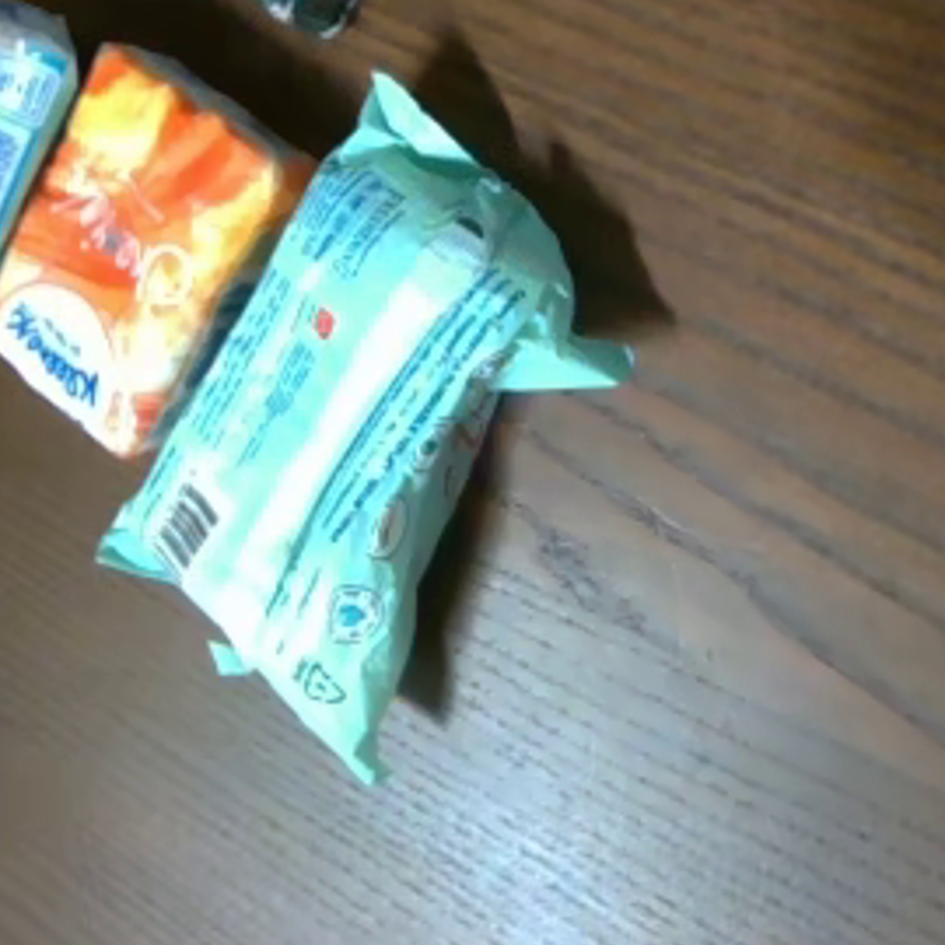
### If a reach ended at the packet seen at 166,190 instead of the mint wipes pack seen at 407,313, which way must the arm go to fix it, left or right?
right

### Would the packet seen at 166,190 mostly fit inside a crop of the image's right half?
no

